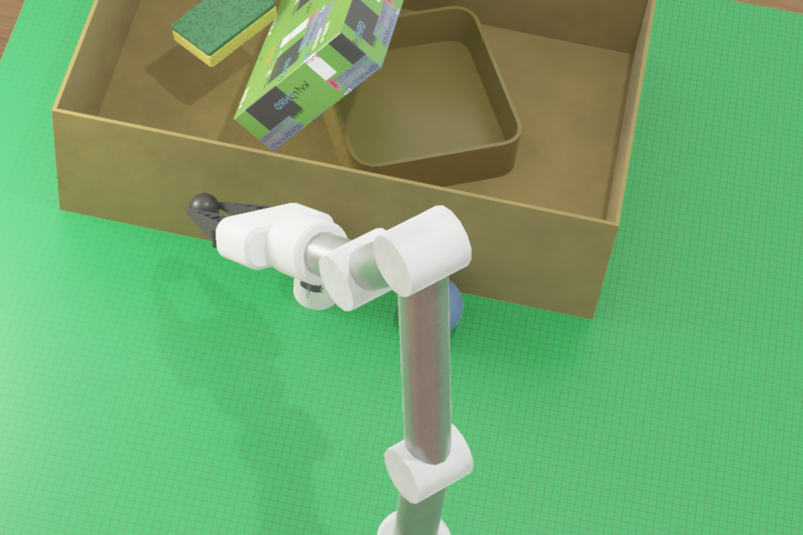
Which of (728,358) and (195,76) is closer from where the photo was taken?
(728,358)

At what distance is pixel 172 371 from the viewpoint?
2.19 meters

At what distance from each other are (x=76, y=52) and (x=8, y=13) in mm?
1221

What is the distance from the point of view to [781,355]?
7.426 ft

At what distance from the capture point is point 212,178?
86.64 inches

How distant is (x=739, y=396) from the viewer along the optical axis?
222.7 cm

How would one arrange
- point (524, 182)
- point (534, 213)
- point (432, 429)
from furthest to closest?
point (524, 182) > point (534, 213) > point (432, 429)

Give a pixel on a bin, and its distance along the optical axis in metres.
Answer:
(430, 106), 2.423 metres

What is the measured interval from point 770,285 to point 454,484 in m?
0.45

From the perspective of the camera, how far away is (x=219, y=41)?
2.30m

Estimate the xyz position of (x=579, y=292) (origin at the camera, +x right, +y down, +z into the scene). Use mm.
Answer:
(191, 27, 2237)

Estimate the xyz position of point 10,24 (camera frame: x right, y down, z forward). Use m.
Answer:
(-0.634, -0.394, 3.368)

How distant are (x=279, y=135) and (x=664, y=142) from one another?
484 mm

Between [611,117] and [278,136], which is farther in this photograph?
[611,117]

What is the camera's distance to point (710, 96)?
247.7 centimetres

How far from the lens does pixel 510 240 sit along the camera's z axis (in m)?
2.19

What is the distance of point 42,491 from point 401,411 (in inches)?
14.94

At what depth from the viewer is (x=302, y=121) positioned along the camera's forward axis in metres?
2.20
